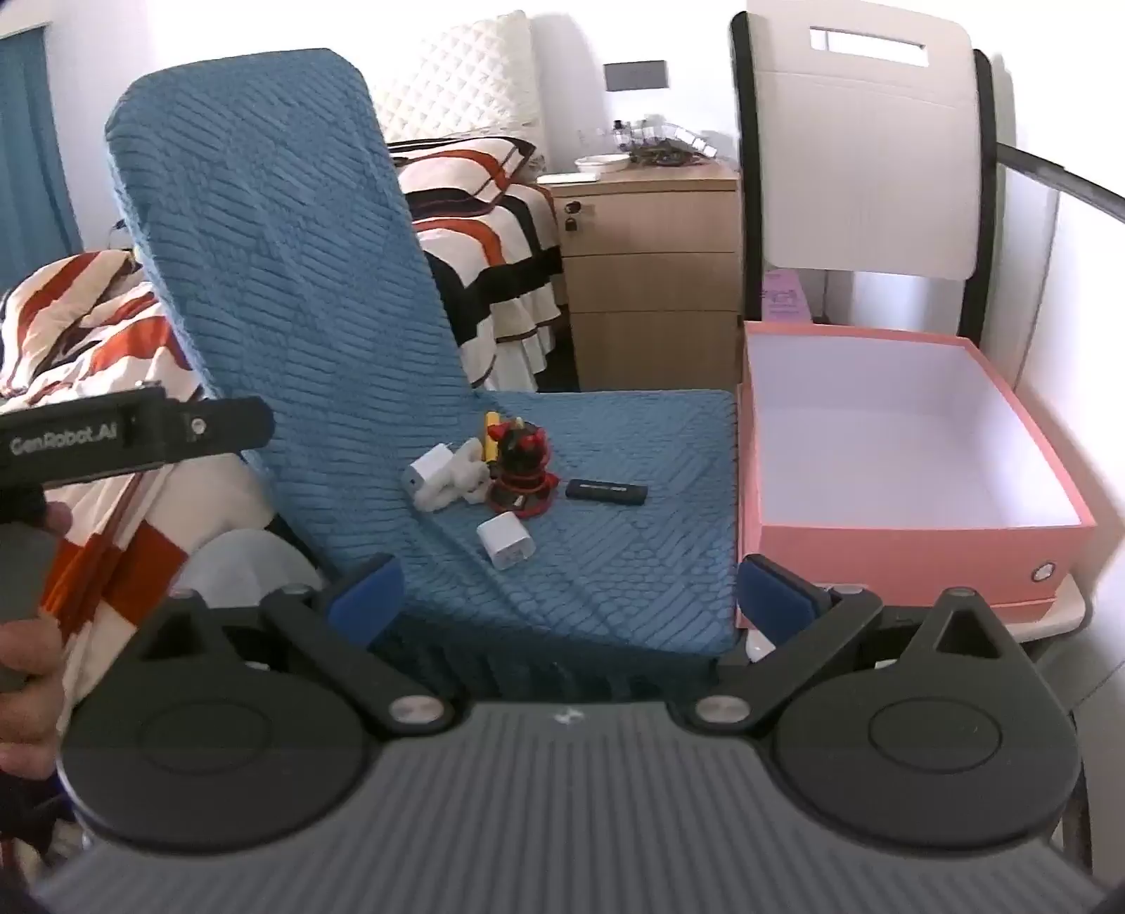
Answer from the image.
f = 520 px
2.1 cm of clearance, enough for the white plug charger located at (505, 540)? Return a boolean.
False
Any idea how far the white plug charger located at (505, 540) is from the black stick located at (607, 491)? Use a full sentence.
Measured in 3D, the distance from the white plug charger located at (505, 540) to the black stick located at (607, 491) is 12.2 cm.
Does the wooden nightstand located at (647, 282) or the white fluffy toy located at (454, 486) sit farther from the camera? Use a full sentence.
Of the wooden nightstand located at (647, 282) and the white fluffy toy located at (454, 486), the more remote from the camera is the wooden nightstand.
What's the depth to the red-and-black figurine located at (522, 468)? Use a full sentence.
The distance between the camera and the red-and-black figurine located at (522, 468) comes out to 53.3 cm.
